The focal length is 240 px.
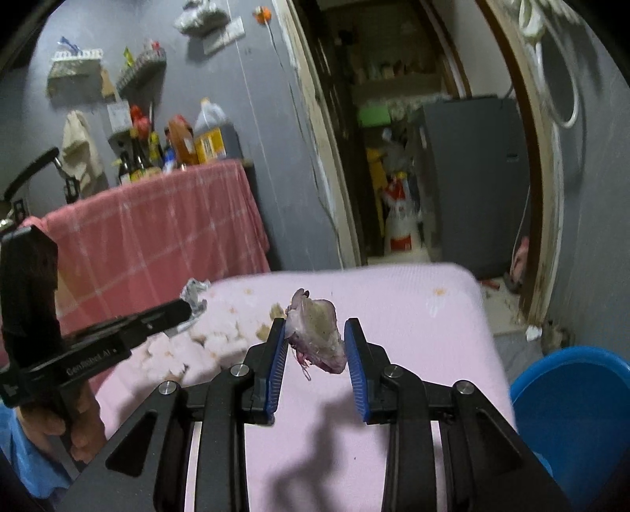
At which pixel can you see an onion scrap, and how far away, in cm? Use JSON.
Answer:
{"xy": [317, 333], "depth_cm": 10.6}

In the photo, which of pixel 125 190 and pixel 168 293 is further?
pixel 168 293

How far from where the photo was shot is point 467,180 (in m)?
0.823

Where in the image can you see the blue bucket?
(571, 410)

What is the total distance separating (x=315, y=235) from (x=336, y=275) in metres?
0.400

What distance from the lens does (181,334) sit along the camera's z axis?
0.288 m

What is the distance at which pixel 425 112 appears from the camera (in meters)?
0.757

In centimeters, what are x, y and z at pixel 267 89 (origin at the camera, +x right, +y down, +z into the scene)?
(-13.5, -52.2, 58.7)

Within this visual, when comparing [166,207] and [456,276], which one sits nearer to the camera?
[456,276]

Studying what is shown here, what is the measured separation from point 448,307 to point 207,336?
0.939 feet

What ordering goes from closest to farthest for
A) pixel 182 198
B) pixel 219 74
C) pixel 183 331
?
pixel 183 331 → pixel 182 198 → pixel 219 74

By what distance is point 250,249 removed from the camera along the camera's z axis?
2.146 ft

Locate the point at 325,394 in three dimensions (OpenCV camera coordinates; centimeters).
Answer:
(1.0, 10.1, 16.7)

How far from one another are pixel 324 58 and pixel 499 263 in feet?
5.088

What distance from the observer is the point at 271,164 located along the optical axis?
2.269 feet

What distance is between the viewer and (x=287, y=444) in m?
0.127

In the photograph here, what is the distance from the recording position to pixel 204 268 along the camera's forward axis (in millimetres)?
500

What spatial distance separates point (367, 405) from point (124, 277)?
1.369 ft

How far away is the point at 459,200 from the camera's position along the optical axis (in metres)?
0.868
